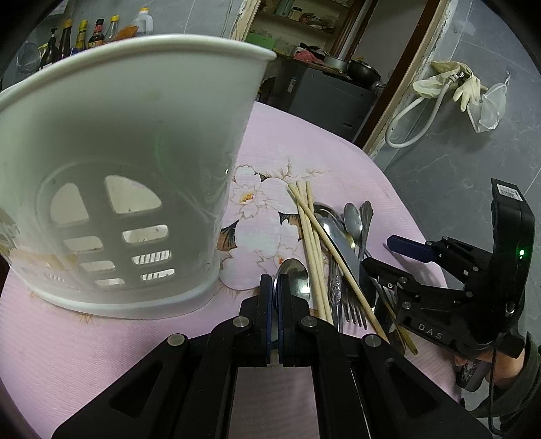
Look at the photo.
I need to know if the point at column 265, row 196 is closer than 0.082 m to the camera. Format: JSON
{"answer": false}
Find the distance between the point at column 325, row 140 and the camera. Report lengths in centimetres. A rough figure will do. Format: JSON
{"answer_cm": 36}
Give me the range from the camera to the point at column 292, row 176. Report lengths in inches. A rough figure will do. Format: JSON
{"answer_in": 9}
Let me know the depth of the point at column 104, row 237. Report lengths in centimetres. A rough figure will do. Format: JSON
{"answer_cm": 5}
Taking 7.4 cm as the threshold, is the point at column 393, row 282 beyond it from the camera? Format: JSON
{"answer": true}
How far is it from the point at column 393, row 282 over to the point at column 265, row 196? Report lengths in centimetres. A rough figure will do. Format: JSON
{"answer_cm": 14}
